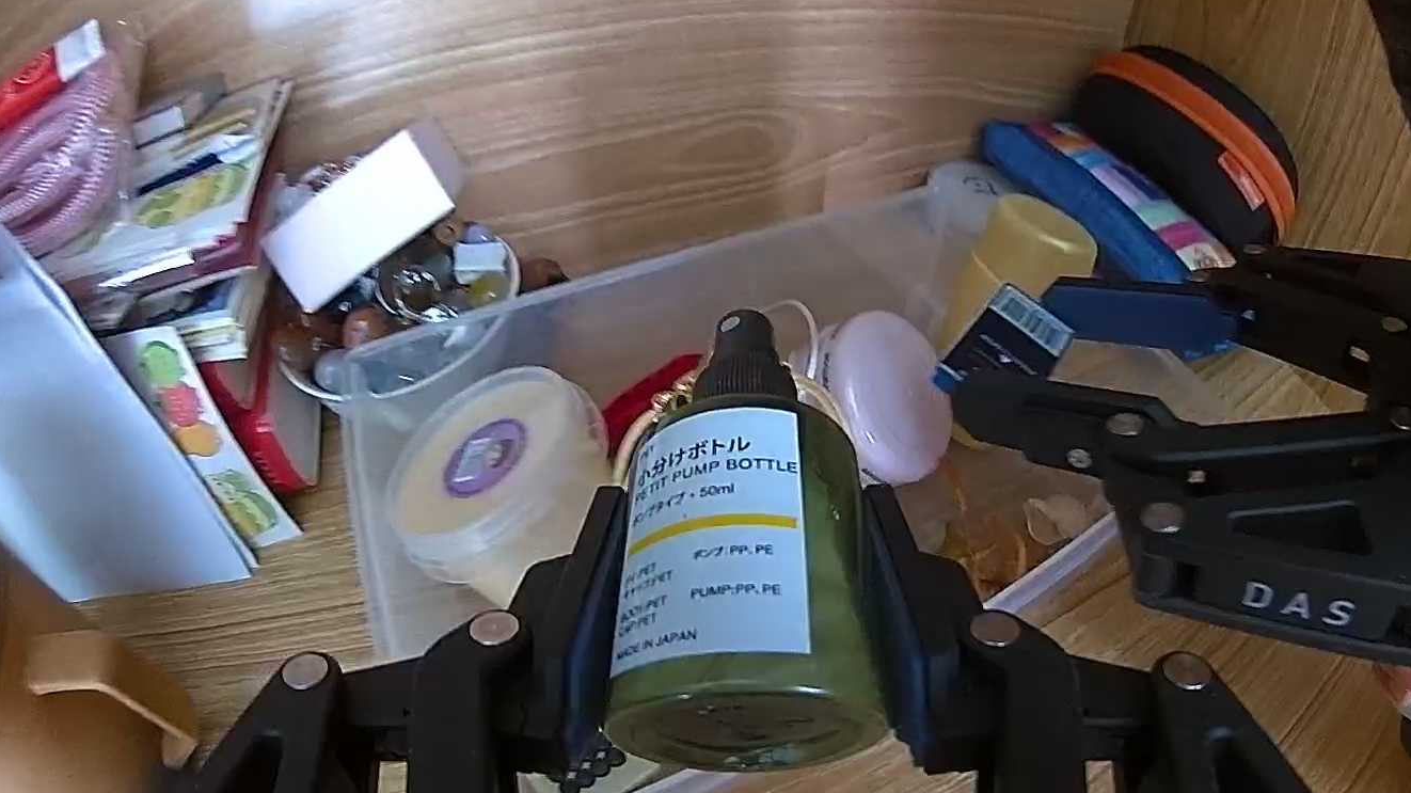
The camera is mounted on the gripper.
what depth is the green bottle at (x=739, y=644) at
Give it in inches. 2.9 inches.
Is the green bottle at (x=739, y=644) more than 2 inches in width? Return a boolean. False
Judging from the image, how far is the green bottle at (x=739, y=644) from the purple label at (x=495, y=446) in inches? 4.4 inches.
